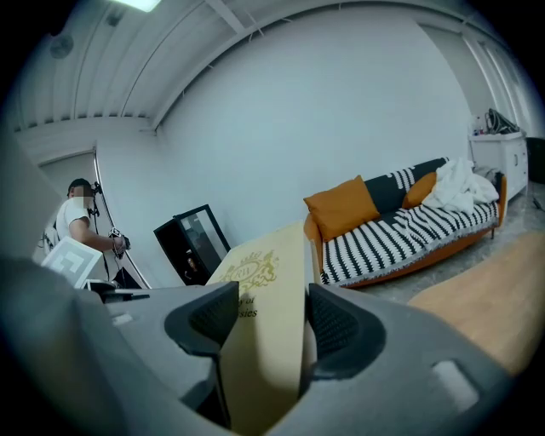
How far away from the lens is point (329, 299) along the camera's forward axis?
62 mm

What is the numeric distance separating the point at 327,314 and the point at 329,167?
1201mm

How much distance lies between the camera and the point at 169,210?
1917 millimetres

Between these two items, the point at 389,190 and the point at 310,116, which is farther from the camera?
the point at 310,116

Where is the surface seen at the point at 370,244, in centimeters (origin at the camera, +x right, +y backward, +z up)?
(55.4, -63.3, -14.1)

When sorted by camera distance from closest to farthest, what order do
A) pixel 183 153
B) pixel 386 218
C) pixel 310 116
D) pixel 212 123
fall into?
pixel 386 218, pixel 310 116, pixel 212 123, pixel 183 153

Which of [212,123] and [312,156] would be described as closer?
[312,156]

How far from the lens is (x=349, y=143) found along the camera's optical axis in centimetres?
90.8

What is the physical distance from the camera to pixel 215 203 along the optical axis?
1.576 meters

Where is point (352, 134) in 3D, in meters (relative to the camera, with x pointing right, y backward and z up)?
(0.663, -0.869, 0.730)

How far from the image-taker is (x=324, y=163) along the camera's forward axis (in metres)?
1.043

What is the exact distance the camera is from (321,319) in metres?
0.066

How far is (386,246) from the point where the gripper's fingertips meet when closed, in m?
0.769

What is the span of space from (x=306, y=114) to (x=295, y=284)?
4.311 feet

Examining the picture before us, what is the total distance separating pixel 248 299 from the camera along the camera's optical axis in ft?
0.328

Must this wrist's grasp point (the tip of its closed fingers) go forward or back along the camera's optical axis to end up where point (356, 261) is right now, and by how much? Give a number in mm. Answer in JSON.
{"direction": "forward", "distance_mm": 502}

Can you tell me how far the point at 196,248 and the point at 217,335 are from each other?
1.269 metres

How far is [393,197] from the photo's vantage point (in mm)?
835

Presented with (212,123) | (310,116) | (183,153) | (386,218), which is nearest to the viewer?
(386,218)

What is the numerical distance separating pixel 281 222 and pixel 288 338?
133.7 centimetres

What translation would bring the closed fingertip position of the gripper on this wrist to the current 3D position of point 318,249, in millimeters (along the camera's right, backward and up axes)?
(287, -670, -134)

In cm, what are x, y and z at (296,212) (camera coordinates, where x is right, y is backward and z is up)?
(22.7, -129.5, 8.0)

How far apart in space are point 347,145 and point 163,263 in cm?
242.7

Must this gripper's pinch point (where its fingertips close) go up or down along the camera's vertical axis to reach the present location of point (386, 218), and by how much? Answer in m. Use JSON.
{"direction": "up", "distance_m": 0.067}

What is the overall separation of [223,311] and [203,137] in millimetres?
1834

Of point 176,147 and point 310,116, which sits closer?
point 310,116

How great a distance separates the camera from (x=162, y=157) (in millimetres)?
1602
